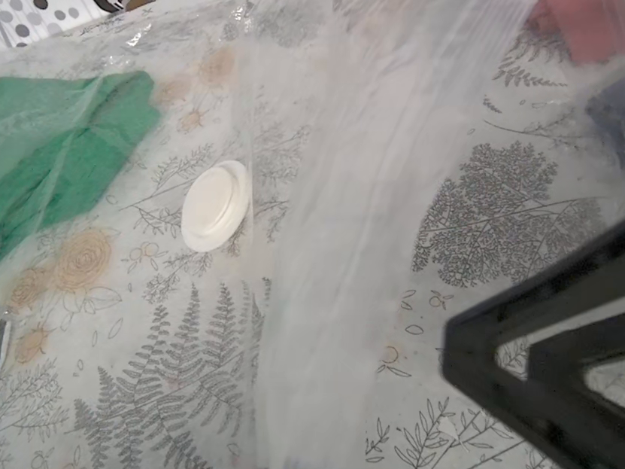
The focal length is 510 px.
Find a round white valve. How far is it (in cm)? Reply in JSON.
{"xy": [215, 208], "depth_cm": 32.6}
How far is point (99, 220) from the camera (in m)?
0.346
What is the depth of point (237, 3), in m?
0.433
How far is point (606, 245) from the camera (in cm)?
10.2
